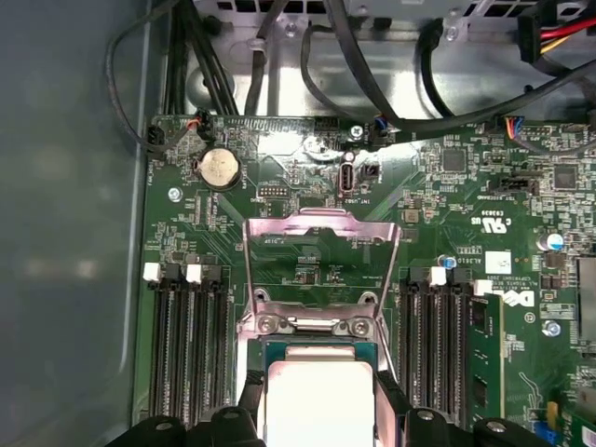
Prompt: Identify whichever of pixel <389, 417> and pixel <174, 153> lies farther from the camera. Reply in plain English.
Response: Looks like pixel <174, 153>.

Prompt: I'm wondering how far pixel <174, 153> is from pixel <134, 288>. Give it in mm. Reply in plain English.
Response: Estimated: 74 millimeters.

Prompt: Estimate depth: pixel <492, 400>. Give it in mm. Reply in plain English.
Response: Roughly 157 millimeters.

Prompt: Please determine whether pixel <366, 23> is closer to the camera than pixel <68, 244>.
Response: No

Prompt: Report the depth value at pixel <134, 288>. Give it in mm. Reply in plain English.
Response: It's roughly 187 millimeters from the lens.

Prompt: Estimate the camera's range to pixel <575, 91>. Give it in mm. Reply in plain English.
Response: Looks like 204 millimeters.

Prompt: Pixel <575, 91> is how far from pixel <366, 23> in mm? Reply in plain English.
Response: Somewhere around 123 millimeters.

